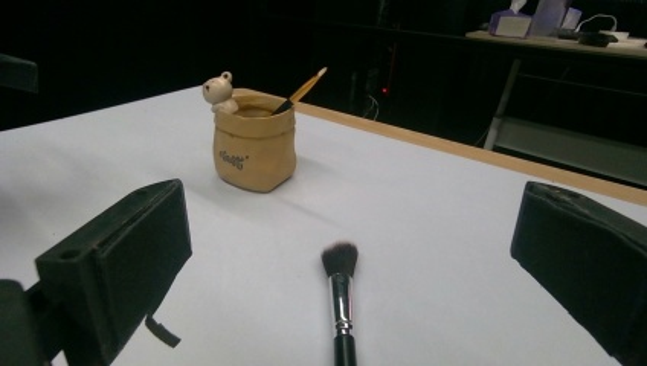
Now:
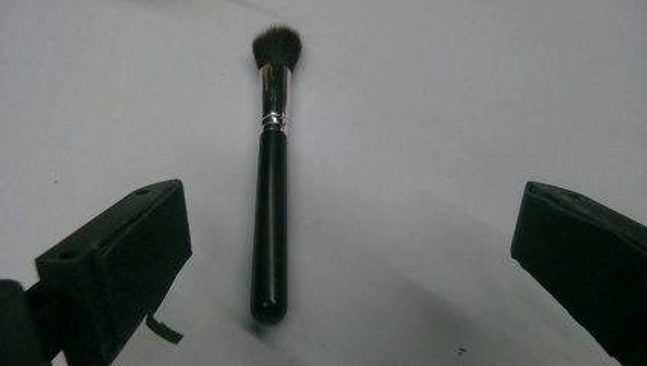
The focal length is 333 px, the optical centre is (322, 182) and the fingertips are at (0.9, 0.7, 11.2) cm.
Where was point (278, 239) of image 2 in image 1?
out of view
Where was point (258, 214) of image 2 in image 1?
out of view
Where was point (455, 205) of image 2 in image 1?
out of view
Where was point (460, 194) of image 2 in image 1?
out of view
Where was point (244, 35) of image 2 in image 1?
[313, 242]
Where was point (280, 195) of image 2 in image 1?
out of view
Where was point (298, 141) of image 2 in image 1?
[362, 340]
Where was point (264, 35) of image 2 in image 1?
[331, 249]
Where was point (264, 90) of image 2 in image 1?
[334, 298]
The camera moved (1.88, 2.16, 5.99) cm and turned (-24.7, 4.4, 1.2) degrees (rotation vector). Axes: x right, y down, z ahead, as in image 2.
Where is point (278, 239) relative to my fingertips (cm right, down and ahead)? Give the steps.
Match in image 1: out of view, so can't triangulate
Depth: about 11.1 cm
Right of the camera = (x - centre x) * depth / focal length = (278 - 322) * 11.1 / 333 = -1.5 cm
Down from the camera = (y - centre y) * depth / focal length = (239 - 182) * 11.1 / 333 = 1.9 cm
Offset = (right, down, depth) - fingertips = (-1.5, 1.9, 11.1) - (0.9, 0.7, 11.2) = (-2.4, 1.2, -0.1) cm
Is that point where the fingertips would close? maybe
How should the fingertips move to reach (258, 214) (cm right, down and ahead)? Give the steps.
Match in image 1: out of view, so can't triangulate
Depth: about 11.8 cm
Right of the camera = (x - centre x) * depth / focal length = (258 - 322) * 11.8 / 333 = -2.3 cm
Down from the camera = (y - centre y) * depth / focal length = (214 - 182) * 11.8 / 333 = 1.1 cm
Offset = (right, down, depth) - fingertips = (-2.3, 1.1, 11.8) - (0.9, 0.7, 11.2) = (-3.2, 0.4, 0.6) cm
Is that point where the fingertips would close? maybe
